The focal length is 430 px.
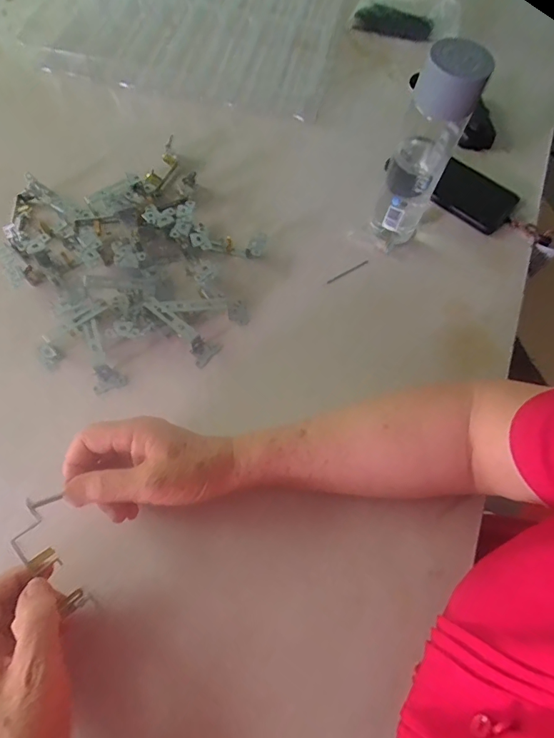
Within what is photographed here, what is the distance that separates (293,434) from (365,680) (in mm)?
209

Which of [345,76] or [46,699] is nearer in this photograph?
[46,699]

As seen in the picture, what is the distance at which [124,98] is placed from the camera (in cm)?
62.7

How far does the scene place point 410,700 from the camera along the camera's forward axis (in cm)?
27.1

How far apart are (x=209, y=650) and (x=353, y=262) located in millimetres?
427

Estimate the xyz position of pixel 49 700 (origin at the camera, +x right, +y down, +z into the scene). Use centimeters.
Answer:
(-14.2, 20.6, 26.9)

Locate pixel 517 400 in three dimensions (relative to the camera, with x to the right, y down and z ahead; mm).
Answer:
(197, 25, 354)

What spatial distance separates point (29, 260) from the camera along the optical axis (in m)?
0.480

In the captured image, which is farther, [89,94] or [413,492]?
[89,94]

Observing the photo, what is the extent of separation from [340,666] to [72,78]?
0.810 metres

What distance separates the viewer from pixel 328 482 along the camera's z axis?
0.375 metres

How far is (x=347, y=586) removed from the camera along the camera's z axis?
0.379 meters

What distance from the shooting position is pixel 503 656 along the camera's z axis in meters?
0.237

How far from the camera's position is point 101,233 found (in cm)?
50.0

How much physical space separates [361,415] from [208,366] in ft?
0.559

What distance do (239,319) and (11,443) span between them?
0.843 feet

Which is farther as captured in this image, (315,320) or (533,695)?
(315,320)

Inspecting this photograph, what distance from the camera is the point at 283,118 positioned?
0.613m

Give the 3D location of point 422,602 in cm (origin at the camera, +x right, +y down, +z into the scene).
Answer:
(12.6, 20.3, 37.6)

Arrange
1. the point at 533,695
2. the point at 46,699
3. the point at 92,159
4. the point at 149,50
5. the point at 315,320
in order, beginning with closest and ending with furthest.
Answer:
the point at 533,695
the point at 46,699
the point at 315,320
the point at 92,159
the point at 149,50

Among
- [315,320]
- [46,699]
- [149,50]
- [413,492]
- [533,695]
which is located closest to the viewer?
[533,695]

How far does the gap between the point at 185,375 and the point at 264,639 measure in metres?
0.252

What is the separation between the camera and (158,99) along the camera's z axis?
622mm
